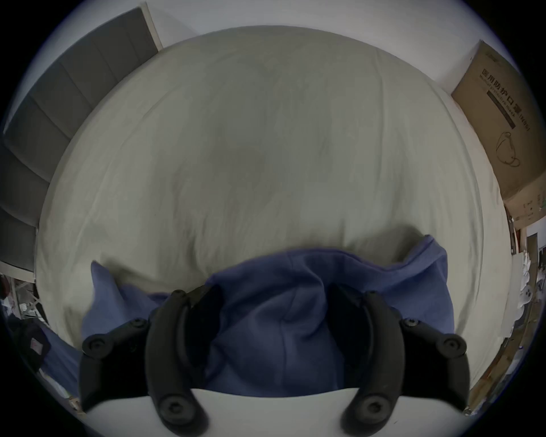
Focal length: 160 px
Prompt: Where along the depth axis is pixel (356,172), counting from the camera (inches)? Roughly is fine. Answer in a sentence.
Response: The depth is 3 inches.

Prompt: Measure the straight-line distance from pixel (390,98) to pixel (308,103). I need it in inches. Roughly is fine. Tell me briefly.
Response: Estimated: 4 inches.

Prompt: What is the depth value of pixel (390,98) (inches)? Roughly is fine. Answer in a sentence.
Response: I'd estimate 4 inches.

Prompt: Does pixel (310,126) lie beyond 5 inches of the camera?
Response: No

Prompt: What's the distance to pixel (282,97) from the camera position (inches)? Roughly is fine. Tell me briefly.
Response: Roughly 4 inches from the viewpoint.

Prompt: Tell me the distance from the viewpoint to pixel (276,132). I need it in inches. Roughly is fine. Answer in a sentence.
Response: Pixel (276,132) sits about 4 inches away.

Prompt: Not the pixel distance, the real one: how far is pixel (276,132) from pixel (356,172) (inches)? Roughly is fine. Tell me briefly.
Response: About 2 inches apart.

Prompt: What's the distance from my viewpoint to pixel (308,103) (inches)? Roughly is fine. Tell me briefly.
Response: Depth: 4 inches.

